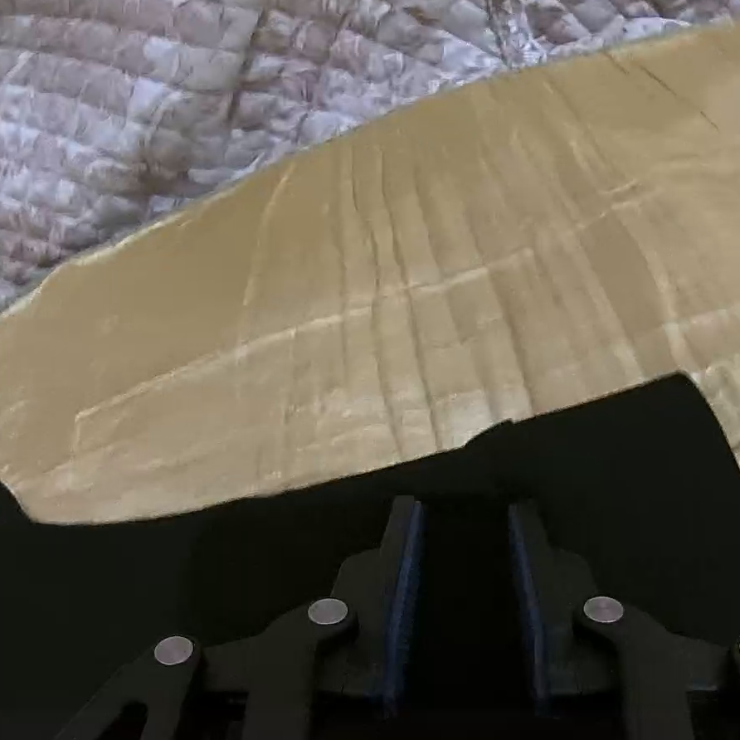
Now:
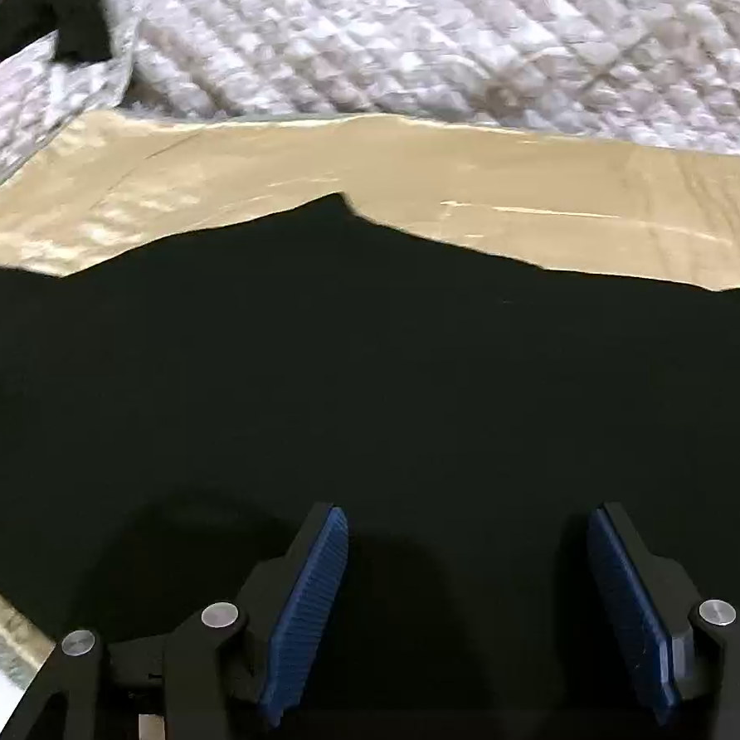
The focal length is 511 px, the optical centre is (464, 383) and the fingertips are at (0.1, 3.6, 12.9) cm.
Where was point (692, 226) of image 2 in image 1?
[315, 304]
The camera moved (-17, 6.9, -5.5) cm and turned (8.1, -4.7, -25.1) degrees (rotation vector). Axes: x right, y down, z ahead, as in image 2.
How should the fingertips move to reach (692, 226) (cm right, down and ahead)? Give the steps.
Same point in image 1: (315, 304)
Lens distortion: too large to triangulate
Depth by eye ≈ 27.1 cm
Right of the camera ≈ 13.5 cm
Down from the camera ≈ -9.3 cm
From the fingertips = (right, down, depth) - fingertips = (13.5, -9.3, 27.1) - (0.1, 3.6, 12.9) = (13.4, -12.9, 14.2) cm
Would the fingertips close on that exact spot? no
